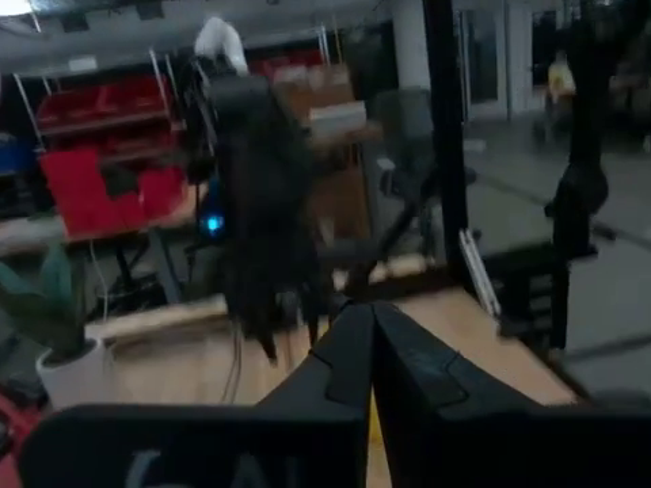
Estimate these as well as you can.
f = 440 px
[request] Could you figure out which of the spot at pixel column 429, row 274 and the spot at pixel column 365, row 117 is farther away?
[reply] The spot at pixel column 365, row 117
[request] Estimate the distance between the camera and the spot at pixel column 335, row 67. Report lengths in metres.
[reply] 2.77 metres
[request] how far away is the spot at pixel column 351, row 129 from the camera in this shot
Report lengths in metres.
[reply] 2.47 metres
[request] How far is the spot at pixel column 323, row 389 from where the picture was taken (metres)?
[reply] 0.06 metres
[request] Which is nearer in depth, the spot at pixel column 574, row 189 or the spot at pixel column 320, row 79?
[reply] The spot at pixel column 574, row 189
